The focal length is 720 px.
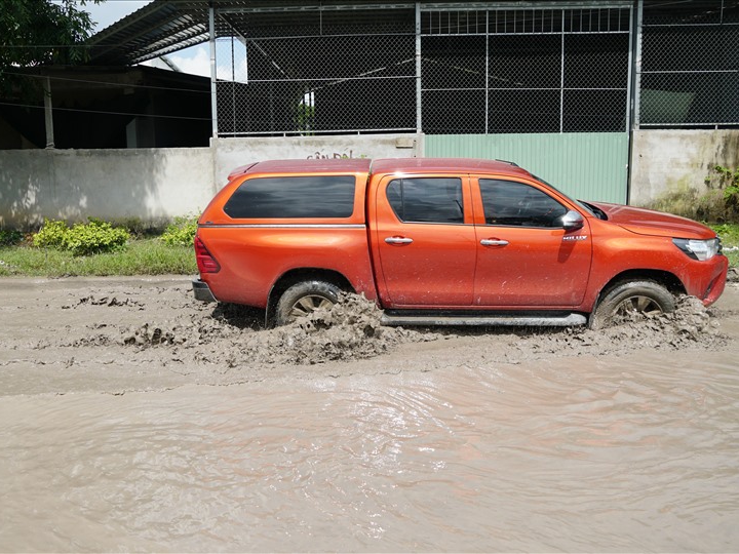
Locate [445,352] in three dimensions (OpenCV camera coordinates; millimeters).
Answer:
(695, 687, 6593)

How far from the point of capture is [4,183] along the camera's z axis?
14627 millimetres

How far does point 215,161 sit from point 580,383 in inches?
392

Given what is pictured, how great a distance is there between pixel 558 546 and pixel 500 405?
6.08 feet

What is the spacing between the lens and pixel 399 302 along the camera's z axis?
683 centimetres

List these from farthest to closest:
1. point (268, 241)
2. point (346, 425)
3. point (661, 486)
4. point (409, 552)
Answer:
point (268, 241)
point (346, 425)
point (661, 486)
point (409, 552)

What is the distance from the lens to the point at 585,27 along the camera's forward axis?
16.1m

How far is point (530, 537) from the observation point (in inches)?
148

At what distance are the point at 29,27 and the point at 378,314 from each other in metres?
10.4

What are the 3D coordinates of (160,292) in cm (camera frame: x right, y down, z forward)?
(-287, 22, 982)

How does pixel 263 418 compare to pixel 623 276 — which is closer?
pixel 263 418

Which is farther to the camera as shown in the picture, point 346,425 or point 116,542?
point 346,425

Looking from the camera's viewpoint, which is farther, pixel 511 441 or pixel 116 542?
pixel 511 441

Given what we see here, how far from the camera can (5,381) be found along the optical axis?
5.88 m

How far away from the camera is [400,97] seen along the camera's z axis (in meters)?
17.0

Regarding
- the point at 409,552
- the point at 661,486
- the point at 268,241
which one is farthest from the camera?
the point at 268,241

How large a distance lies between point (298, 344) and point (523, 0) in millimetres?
10194

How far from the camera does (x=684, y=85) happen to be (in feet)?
51.3

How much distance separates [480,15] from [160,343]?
39.6 ft

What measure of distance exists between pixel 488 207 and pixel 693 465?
119 inches

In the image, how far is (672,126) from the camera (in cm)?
1520

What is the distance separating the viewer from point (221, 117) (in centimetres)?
1544

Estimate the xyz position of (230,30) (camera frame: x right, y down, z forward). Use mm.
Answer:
(-2884, -5114, 14869)
